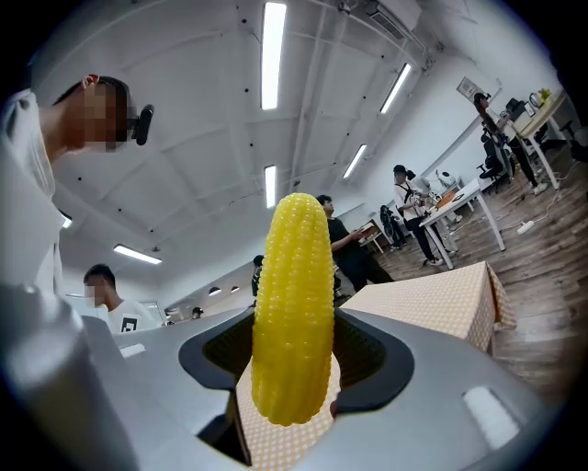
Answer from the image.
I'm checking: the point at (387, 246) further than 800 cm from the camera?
No.
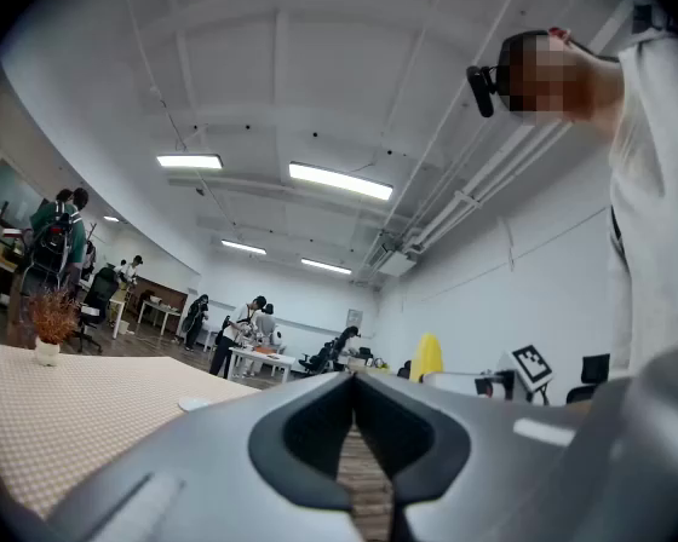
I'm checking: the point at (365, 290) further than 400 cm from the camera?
Yes.
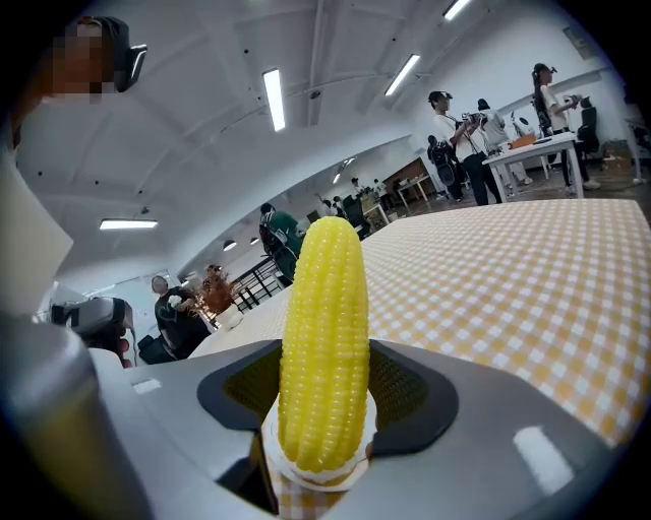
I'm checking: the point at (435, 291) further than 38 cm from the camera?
No.
